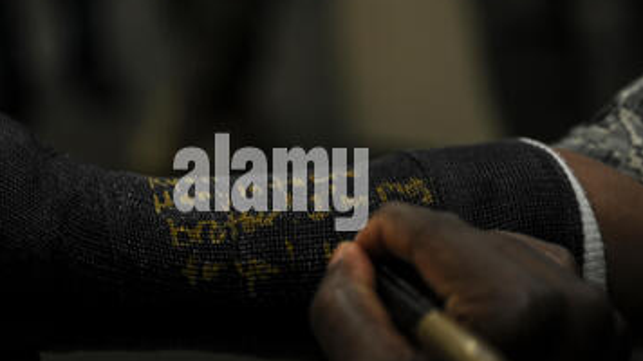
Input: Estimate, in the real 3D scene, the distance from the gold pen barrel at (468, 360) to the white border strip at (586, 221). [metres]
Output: 0.234 m
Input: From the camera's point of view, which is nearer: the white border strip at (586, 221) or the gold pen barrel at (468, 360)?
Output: The gold pen barrel
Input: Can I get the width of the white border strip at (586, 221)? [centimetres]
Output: 1.1 cm
